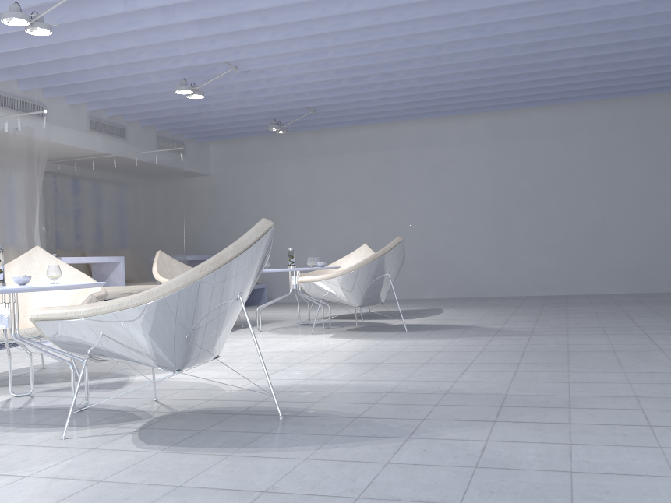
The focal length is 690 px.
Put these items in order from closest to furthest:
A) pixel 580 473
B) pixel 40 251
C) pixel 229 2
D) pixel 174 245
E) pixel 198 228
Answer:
pixel 580 473 → pixel 40 251 → pixel 229 2 → pixel 174 245 → pixel 198 228

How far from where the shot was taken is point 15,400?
10.6ft

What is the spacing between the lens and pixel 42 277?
4160 mm

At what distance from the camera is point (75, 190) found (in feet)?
27.9

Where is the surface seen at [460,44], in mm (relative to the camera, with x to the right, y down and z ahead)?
(1145, -1898, 6330)

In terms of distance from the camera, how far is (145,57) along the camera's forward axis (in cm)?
617

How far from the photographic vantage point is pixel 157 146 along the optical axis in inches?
368

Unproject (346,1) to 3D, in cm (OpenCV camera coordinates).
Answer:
(8, -189, 521)

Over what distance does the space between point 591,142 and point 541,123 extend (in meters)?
0.70

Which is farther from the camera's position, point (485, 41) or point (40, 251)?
point (485, 41)

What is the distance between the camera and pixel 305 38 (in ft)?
19.9

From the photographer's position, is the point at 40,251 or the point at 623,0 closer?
the point at 40,251

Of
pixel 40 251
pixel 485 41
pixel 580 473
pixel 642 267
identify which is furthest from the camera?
pixel 642 267

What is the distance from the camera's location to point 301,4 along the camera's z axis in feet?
17.5

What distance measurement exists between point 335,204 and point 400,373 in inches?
267

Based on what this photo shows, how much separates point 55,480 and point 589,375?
2321 millimetres

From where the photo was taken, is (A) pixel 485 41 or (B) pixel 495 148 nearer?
(A) pixel 485 41

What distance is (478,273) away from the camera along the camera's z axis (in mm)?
9480

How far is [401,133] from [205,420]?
25.2 ft

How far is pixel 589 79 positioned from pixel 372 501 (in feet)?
23.0

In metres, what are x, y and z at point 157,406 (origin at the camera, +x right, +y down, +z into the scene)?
(-0.76, 0.66, 2.95)

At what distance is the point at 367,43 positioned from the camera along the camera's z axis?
6247mm

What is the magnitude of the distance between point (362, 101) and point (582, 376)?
19.2 feet
